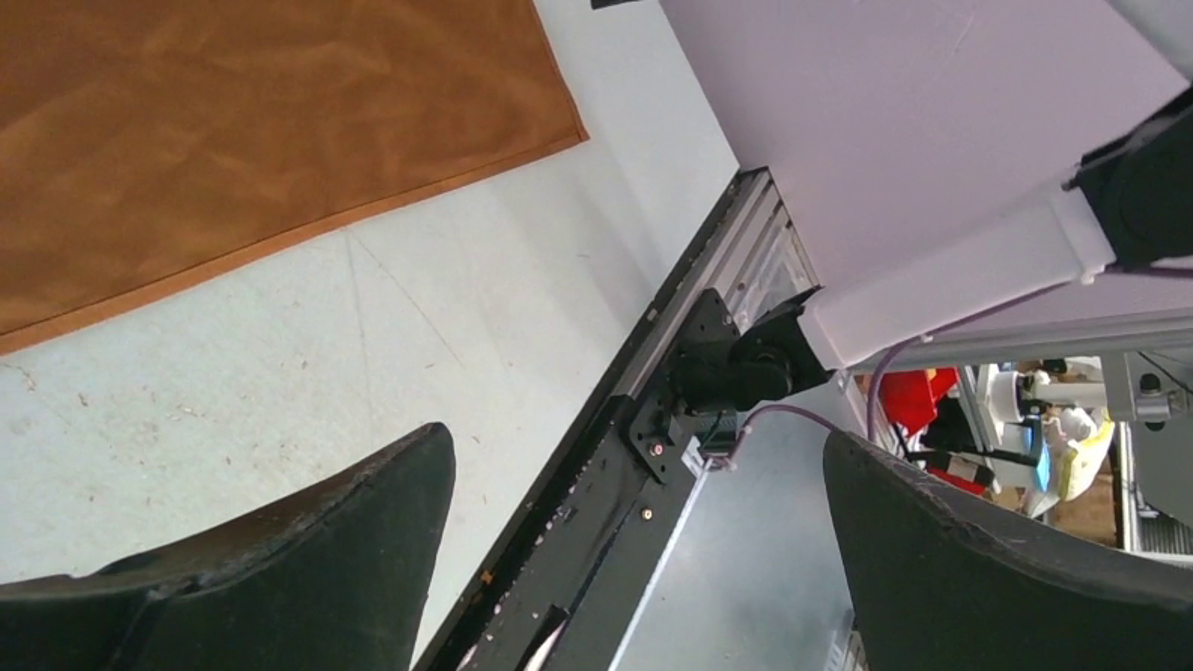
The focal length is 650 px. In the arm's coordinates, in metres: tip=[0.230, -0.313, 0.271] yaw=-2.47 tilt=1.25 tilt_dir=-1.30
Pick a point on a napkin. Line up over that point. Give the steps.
Napkin: at (258, 136)
Spot straight below the gripper: (236, 465)
Error right in the picture: about -0.008 m, ignoring height (the point only appears right of the landing spot because of the viewpoint)
Error up in the picture: about 0.171 m
Picture right, in the arm's axes = (cos(yaw), sin(yaw)) = (cos(-2.47), sin(-2.47)) = (-0.783, -0.622)
Picture up, in the arm's axes = (-sin(yaw), cos(yaw)) = (0.622, -0.783)
Move = error right * picture right + error up * picture up = -0.008 * (-0.783, -0.622) + 0.171 * (0.622, -0.783) = (0.113, -0.129) m
Goal = tip + move = (0.230, -0.313) + (0.113, -0.129) = (0.343, -0.442) m
Length of the move = sqrt(0.113^2 + (-0.129)^2) = 0.171 m
Already lined up (within 0.02 m)? 0.171 >= 0.02, so no
